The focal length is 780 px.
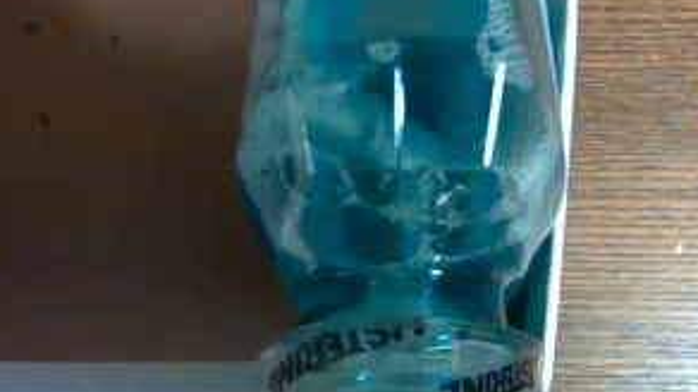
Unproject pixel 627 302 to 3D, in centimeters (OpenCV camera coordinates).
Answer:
(7.2, 2.8, 20.0)

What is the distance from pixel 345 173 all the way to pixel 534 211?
21 mm

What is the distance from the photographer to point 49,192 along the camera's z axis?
7.83 inches

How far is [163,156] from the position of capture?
0.197 meters

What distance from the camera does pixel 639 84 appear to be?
0.192m

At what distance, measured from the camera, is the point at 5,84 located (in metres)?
0.195

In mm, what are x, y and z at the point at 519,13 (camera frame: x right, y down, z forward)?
(18, -20, 83)

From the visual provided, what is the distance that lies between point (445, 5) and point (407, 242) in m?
0.025

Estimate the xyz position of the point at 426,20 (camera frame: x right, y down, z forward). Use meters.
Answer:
(0.008, -0.018, 0.080)

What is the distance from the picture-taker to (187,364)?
121 millimetres

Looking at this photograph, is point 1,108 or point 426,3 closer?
point 426,3

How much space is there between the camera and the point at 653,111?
193 millimetres

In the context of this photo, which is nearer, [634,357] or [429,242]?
[429,242]

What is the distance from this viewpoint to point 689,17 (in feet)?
0.620

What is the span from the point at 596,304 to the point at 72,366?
0.437 feet

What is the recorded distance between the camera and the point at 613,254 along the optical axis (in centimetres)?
19.8

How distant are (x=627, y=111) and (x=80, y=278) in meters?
0.145

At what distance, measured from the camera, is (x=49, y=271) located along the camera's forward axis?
0.661 feet

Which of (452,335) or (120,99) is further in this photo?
(120,99)

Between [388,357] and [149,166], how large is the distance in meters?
0.136

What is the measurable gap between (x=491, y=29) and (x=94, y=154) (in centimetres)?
14.1
